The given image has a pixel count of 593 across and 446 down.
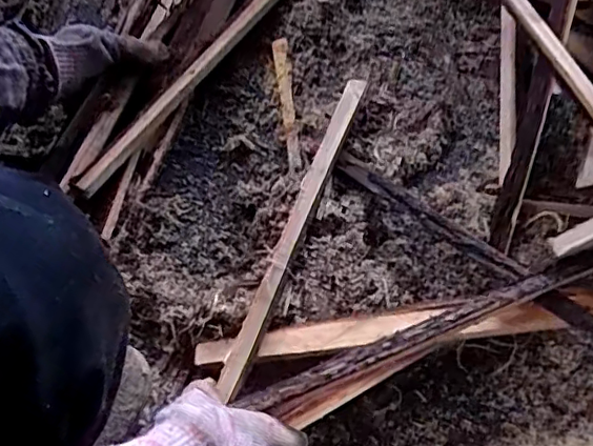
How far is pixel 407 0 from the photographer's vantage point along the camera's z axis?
0.671 m

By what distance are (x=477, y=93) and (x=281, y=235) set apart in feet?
0.897

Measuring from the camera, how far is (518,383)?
0.514 meters

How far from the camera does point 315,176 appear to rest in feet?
1.822

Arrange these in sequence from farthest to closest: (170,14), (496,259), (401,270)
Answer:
(170,14) > (401,270) > (496,259)

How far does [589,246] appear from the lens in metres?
0.462

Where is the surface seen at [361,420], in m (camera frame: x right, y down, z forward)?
(0.054, 0.166, 0.500)

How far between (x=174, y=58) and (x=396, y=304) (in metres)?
0.318

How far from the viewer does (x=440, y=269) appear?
0.550 meters

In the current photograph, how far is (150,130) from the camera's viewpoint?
0.568 meters

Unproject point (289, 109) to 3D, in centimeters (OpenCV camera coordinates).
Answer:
(-0.7, -11.6, 61.2)

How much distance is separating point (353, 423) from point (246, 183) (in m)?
0.245

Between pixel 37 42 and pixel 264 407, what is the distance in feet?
1.162

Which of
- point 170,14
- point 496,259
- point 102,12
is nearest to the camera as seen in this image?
point 496,259

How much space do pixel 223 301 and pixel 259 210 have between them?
0.091 metres

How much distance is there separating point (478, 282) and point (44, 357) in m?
0.429

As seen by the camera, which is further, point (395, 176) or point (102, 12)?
point (102, 12)

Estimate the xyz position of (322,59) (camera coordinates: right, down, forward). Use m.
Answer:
(0.028, -0.175, 0.636)

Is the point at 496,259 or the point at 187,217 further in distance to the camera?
the point at 187,217

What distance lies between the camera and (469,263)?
1.779 feet

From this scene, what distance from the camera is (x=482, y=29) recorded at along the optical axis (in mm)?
653

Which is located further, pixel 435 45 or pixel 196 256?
pixel 435 45

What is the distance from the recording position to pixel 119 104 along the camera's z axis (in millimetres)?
566
